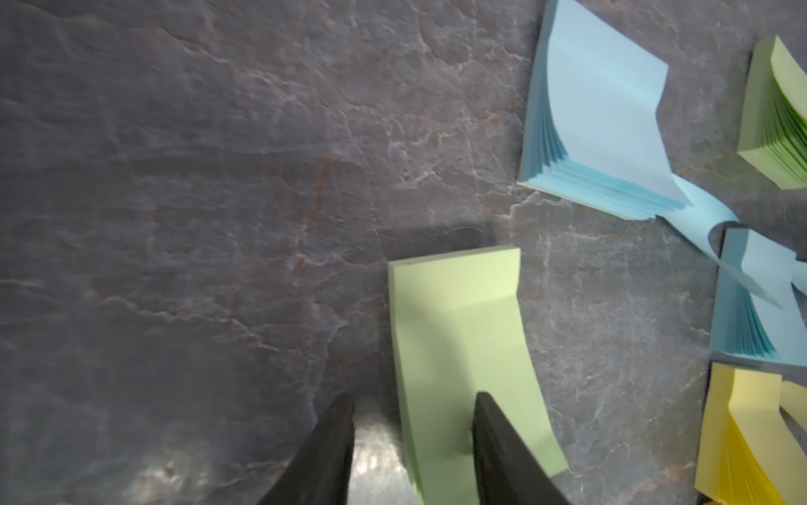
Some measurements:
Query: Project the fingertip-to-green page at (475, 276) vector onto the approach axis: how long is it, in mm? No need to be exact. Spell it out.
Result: Twenty-six millimetres.
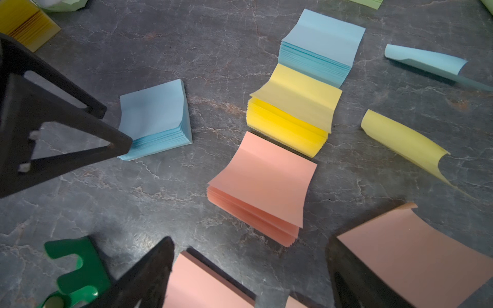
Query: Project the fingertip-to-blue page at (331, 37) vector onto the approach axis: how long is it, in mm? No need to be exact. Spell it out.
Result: One hundred sixty-nine millimetres.
